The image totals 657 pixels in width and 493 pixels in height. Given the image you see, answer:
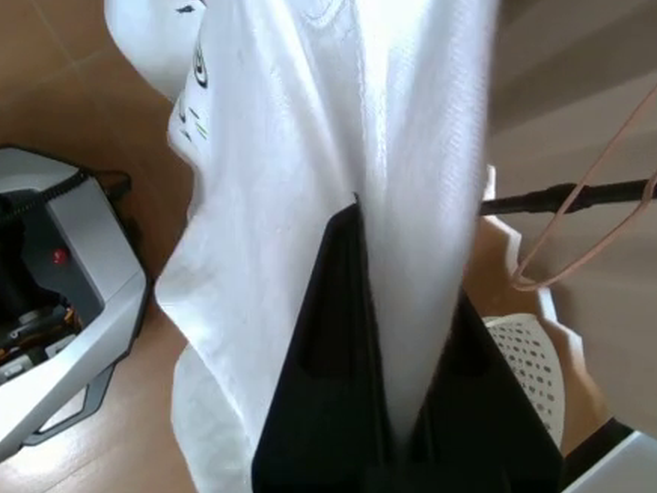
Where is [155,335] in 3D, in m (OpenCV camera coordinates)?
(-0.429, 0.223, 1.214)

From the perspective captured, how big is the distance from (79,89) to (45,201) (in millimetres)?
364

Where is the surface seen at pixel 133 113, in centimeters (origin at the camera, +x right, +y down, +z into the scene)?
(-45.9, -31.3, 114.3)

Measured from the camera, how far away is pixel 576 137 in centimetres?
95.7

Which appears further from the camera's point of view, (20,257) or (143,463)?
(143,463)

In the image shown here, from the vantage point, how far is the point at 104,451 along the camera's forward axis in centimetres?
121.1

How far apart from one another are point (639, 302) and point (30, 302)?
49.28 inches

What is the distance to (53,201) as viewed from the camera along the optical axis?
0.892m

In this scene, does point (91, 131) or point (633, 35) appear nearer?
point (633, 35)

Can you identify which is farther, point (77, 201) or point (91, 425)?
point (91, 425)

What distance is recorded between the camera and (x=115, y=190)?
95.4 centimetres

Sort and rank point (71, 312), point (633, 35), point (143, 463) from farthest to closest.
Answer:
point (143, 463) > point (71, 312) > point (633, 35)

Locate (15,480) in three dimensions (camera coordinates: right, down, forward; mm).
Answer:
(-751, 562, 1161)

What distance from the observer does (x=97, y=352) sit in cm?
93.1

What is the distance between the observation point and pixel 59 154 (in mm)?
1113

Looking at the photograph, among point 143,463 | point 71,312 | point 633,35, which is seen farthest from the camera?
point 143,463

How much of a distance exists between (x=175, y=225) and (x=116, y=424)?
52.3 cm

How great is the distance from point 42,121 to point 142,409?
730 mm

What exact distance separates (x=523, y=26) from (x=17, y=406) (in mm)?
1196

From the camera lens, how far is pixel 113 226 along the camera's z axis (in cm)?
92.7

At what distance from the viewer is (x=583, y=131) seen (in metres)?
0.930

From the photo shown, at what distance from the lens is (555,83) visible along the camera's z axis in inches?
37.12

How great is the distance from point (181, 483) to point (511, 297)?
1.009m
